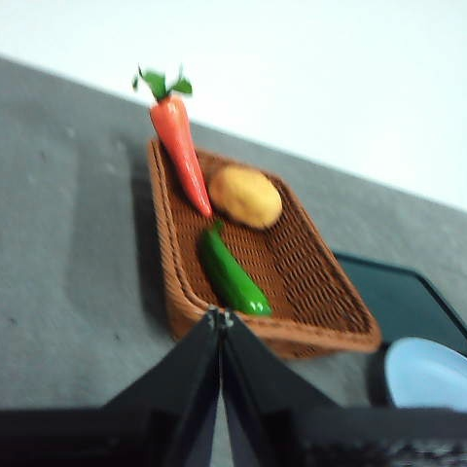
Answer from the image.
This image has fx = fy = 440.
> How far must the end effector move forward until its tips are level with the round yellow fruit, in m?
0.370 m.
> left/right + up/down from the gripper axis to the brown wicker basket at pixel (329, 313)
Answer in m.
0.102 m right, then 0.144 m down.
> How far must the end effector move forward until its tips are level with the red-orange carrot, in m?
0.378 m.
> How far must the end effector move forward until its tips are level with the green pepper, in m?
0.239 m.
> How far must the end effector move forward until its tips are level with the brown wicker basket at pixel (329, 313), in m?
0.248 m.
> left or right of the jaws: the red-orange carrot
Left.
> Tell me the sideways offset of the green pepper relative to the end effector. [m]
0.010 m right.
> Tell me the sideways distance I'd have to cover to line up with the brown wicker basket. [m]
0.102 m right.
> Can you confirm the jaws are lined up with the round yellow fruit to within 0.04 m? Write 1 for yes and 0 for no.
0
